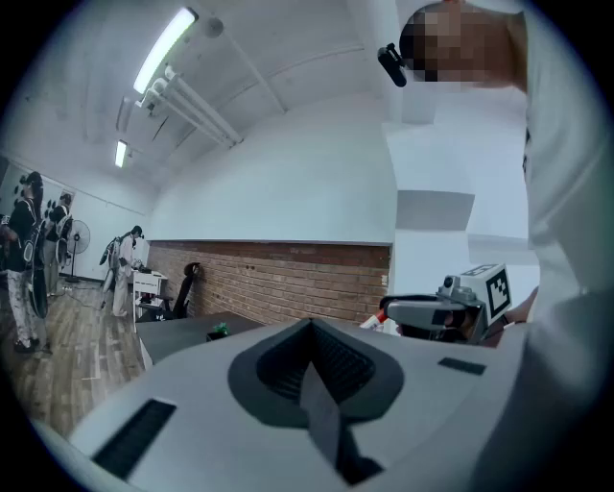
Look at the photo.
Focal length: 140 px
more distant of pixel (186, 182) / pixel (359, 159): pixel (186, 182)
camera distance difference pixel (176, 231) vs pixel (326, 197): 87 cm
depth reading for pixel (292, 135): 122 cm
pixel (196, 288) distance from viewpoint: 152 cm
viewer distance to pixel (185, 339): 57 cm
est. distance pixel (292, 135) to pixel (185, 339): 182 cm
